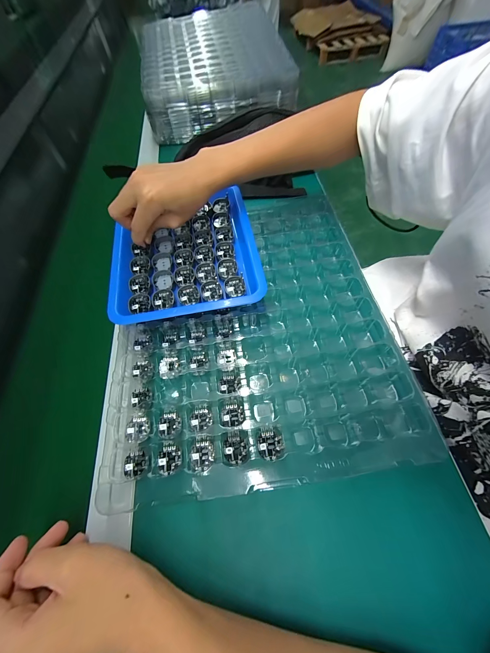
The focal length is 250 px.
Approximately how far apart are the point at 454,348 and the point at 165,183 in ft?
1.25

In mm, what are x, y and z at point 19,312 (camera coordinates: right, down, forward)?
(-859, -54, 938)

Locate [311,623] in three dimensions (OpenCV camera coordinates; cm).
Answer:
(4.8, 21.6, 17.9)

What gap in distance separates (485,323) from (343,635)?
0.28 metres

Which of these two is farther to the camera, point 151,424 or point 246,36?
point 246,36

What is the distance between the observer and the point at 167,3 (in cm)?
92.5

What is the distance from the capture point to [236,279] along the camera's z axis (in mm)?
296

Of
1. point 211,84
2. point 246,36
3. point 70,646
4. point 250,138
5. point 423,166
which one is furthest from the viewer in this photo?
point 246,36

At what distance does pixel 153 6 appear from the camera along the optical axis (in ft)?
3.01

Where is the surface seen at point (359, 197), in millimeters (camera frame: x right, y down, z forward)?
(669, -755, 1439)

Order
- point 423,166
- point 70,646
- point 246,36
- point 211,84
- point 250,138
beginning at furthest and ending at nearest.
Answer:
point 246,36 > point 211,84 > point 250,138 > point 423,166 > point 70,646

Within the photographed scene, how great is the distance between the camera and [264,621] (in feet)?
0.58

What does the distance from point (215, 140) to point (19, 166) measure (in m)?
1.27

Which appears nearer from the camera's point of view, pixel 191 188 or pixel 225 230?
pixel 191 188

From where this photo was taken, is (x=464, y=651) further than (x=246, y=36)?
No

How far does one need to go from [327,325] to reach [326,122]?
0.24m

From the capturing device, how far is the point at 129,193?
0.26 metres

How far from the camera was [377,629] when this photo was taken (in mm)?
180

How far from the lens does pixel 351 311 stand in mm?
306

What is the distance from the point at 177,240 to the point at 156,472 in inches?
10.68

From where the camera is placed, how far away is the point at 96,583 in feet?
0.52

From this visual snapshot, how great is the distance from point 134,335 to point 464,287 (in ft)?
1.20

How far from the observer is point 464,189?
0.776ft
